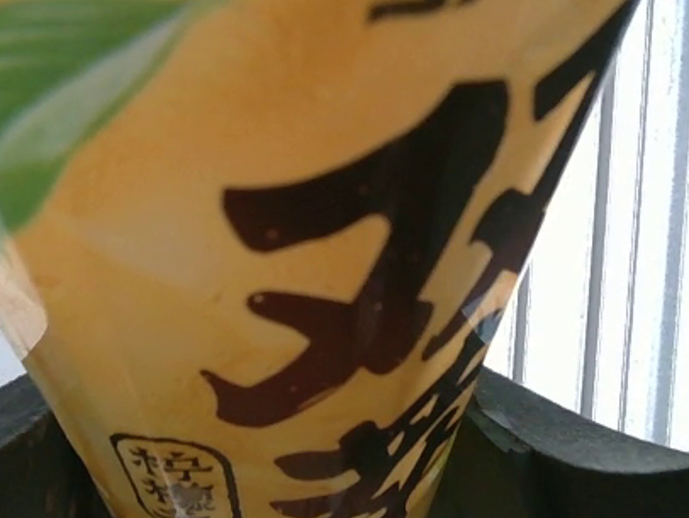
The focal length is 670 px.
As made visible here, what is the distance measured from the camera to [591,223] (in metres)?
0.293

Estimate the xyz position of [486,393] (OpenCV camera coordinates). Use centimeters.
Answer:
(2.0, 1.9, 10.0)

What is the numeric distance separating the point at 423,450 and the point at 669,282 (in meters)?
0.244

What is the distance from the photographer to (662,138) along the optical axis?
0.949ft

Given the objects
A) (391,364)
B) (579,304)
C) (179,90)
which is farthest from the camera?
(579,304)

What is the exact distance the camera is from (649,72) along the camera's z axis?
11.32 inches

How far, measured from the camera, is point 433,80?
1.84 inches

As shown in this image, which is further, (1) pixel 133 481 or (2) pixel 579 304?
(2) pixel 579 304

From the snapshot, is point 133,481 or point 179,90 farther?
point 133,481

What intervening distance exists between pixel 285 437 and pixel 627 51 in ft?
0.892

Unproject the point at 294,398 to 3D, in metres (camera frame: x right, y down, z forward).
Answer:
(-0.005, 0.013, 0.064)

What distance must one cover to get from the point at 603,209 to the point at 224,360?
0.263m

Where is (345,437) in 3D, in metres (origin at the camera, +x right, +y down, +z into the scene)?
(0.000, 0.019, 0.071)

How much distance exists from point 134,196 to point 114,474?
46mm

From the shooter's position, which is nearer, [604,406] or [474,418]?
[474,418]

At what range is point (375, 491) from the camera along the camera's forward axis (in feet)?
0.274

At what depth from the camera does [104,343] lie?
2.29 inches

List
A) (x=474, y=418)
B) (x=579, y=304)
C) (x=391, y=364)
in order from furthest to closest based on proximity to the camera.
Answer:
1. (x=579, y=304)
2. (x=474, y=418)
3. (x=391, y=364)

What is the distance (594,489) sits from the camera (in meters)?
0.061

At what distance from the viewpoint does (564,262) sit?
294 millimetres

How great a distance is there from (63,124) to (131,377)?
0.027 metres

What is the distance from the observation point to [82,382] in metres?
0.064

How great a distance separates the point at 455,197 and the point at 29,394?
0.066 m
